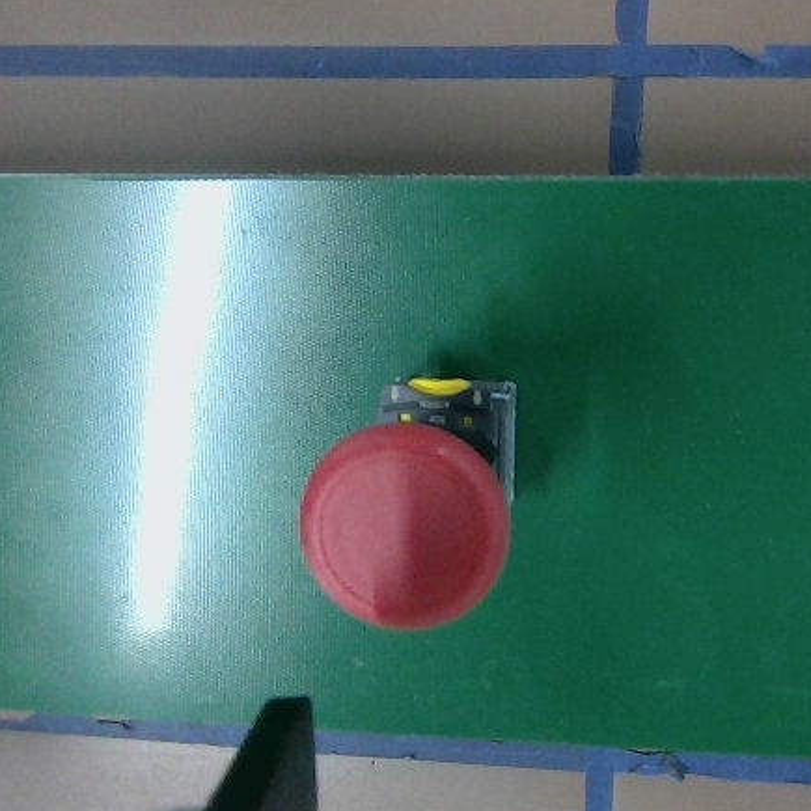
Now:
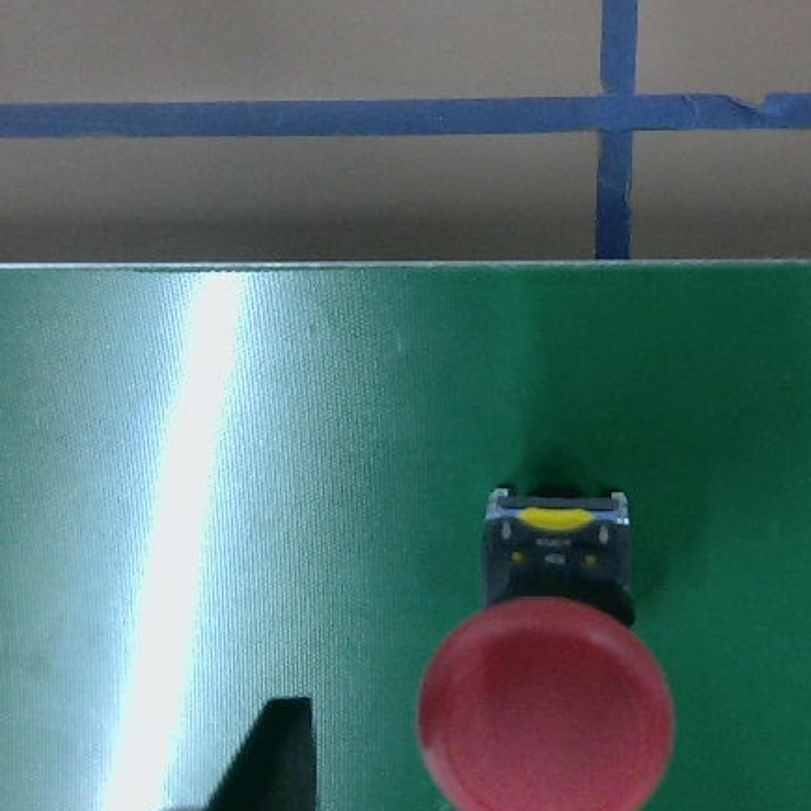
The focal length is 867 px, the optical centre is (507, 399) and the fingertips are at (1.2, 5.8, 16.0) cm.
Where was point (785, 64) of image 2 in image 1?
[784, 18]
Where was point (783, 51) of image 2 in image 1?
[782, 6]
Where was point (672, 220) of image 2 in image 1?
[678, 159]
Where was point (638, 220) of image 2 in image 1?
[647, 160]
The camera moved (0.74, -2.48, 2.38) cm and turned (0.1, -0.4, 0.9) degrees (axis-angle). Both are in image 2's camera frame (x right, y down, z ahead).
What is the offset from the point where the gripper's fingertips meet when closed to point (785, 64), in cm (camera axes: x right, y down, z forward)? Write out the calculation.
In image 1: (784, 18)
Lens distortion: small
With the camera's turn undone = (784, 18) rotated by (-0.1, 0.4, -0.9) degrees = (784, 15)
Disparity in y = 15 − 64 = -49 px
Pixels from centre = 15 − 399 = -384 px
Depth = (focal length × move down − pixels from centre × move ahead) ÷ disparity = (867 × (-2.48) − (-384) × 2.38) ÷ (-49) = (-2150.16 − (-913.92)) ÷ (-49) = -1236.24 ÷ (-49) = 25.2 cm
Right of the camera = (x − centre x) × depth ÷ focal length = (785 − 507) × 25.2 ÷ 867 = 8.1 cm
Down from the camera = (y − centre y) × depth ÷ focal length = (64 − 399) × 25.2 ÷ 867 = -9.7 cm
From the fingertips = (right, down, depth) − fingertips = (8.1, -9.7, 25.2) − (1.2, 5.8, 16.0) = (6.9, -15.5, 9.2) cm
Between the fingers? no
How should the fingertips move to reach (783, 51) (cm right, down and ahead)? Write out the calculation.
In image 1: (782, 6)
Lens distortion: small
With the camera's turn undone = (782, 6) rotated by (-0.1, 0.4, -0.9) degrees = (782, 3)
Disparity in y = 3 − 51 = -48 px
Pixels from centre = 3 − 399 = -396 px
Depth = (focal length × move down − pixels from centre × move ahead) ÷ disparity = (867 × (-2.48) − (-396) × 2.38) ÷ (-48) = (-2150.16 − (-942.48)) ÷ (-48) = -1207.68 ÷ (-48) = 25.2 cm
Right of the camera = (x − centre x) × depth ÷ focal length = (783 − 507) × 25.2 ÷ 867 = 8.0 cm
Down from the camera = (y − centre y) × depth ÷ focal length = (51 − 399) × 25.2 ÷ 867 = -10.1 cm
From the fingertips = (right, down, depth) − fingertips = (8.0, -10.1, 25.2) − (1.2, 5.8, 16.0) = (6.8, -15.9, 9.2) cm
Between the fingers? no
